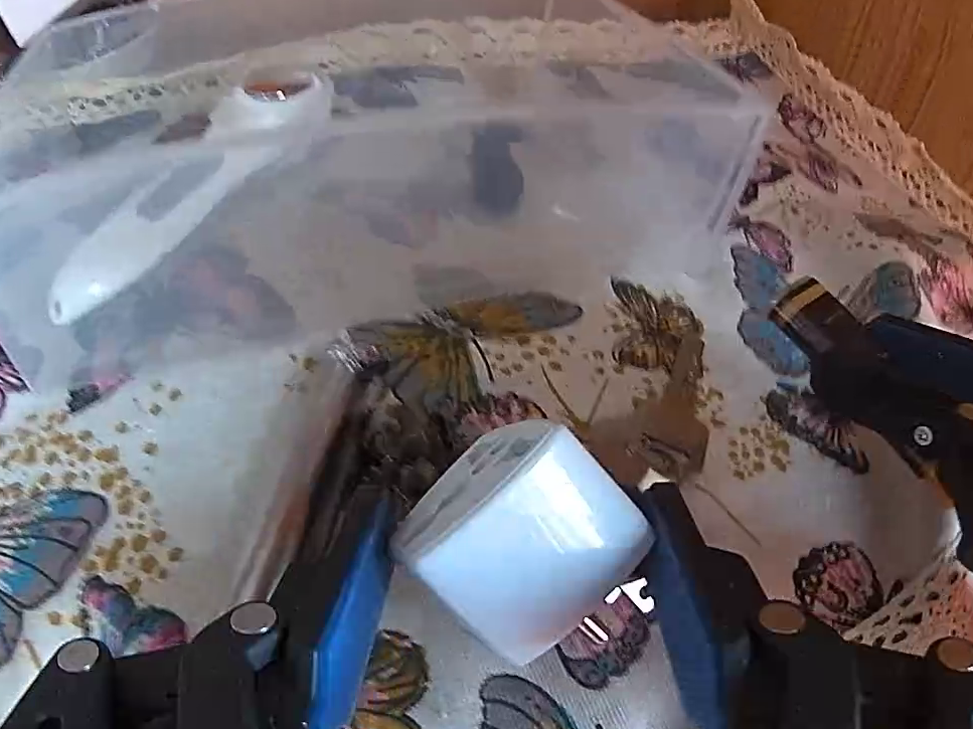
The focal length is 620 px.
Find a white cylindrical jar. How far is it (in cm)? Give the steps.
Position in the image: (534, 550)
Endpoints: (451, 612), (599, 464)
Size in pixels = √((599 − 451)² + (612 − 464)²) = 209 px
Physical size ≈ 3.5 cm
Distance from the camera = focal length × physical size / size in pixels = 620 × 3.5 / 209 = 10.4 cm
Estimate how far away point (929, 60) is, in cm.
28.6
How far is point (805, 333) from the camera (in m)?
0.161
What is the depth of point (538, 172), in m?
0.173
